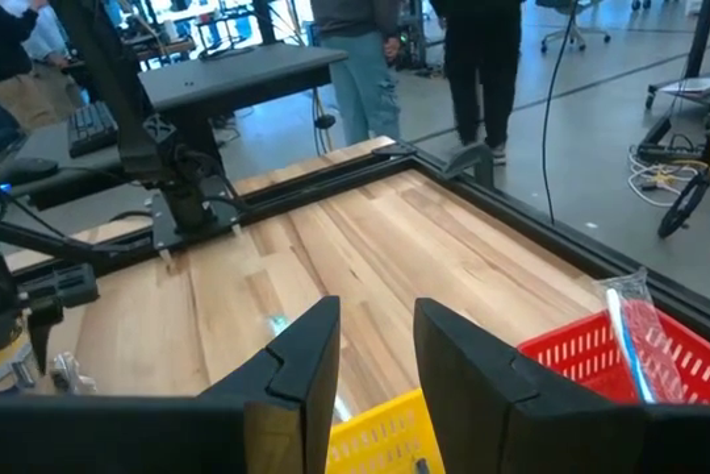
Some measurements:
**vertical gripper-frame offset to the yellow tray at (384,440)? Answer in a sentence.**
The yellow tray at (384,440) is 174mm down.

**What distance separates the yellow tray at (384,440) from the camera? Tell me briefly.**
Depth: 289mm.

